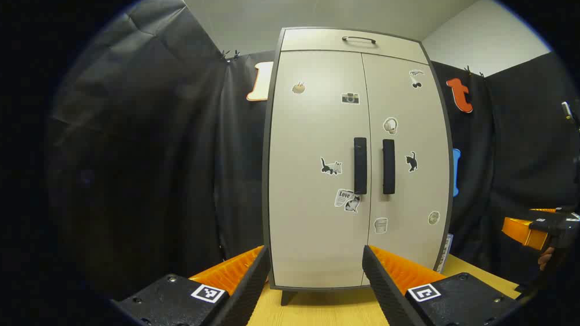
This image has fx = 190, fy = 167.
sensor-to-point 305,273 distance (metres): 0.414
point 453,243 camera range (metres): 0.629
the cabinet at 345,159 camera range (metres): 0.415
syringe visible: no
